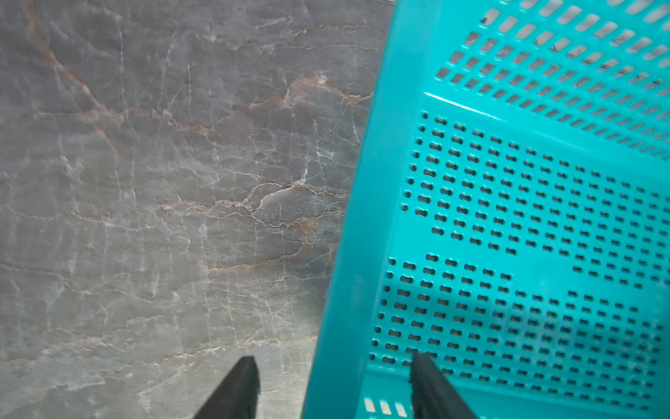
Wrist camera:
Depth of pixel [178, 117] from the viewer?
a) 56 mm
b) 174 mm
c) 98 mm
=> b
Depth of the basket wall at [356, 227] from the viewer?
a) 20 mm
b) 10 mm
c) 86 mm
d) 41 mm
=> c
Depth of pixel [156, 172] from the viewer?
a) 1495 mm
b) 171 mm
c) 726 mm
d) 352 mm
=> b
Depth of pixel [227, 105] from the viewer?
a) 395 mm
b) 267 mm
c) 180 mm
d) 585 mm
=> c
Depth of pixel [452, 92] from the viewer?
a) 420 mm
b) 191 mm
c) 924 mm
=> b
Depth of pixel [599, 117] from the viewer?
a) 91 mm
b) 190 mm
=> b
